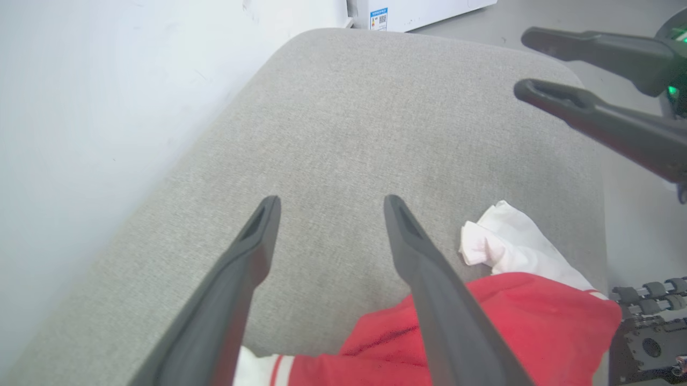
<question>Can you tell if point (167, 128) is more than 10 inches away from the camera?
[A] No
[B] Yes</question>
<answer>[B]</answer>
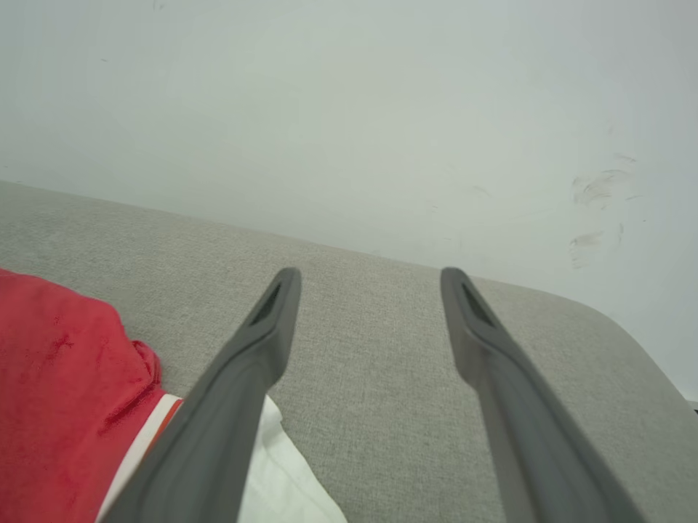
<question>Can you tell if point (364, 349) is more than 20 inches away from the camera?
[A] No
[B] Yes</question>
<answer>[A]</answer>
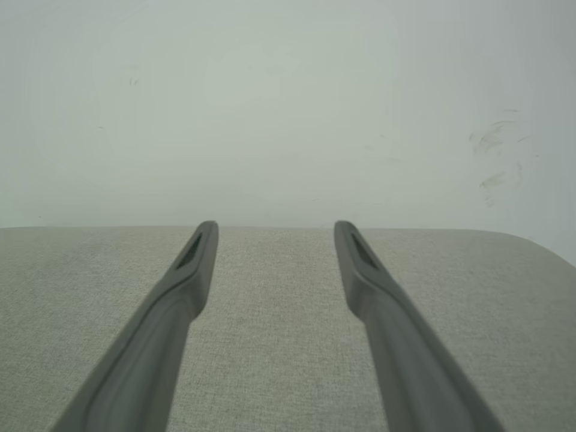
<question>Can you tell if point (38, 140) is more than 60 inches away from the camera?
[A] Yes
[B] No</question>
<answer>[B]</answer>
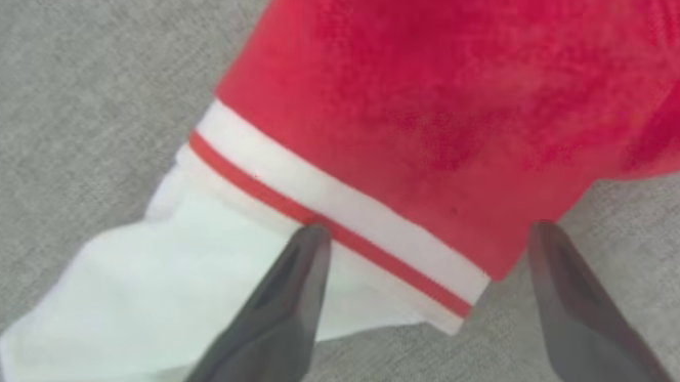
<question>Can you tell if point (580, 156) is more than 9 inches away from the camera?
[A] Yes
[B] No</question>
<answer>[B]</answer>
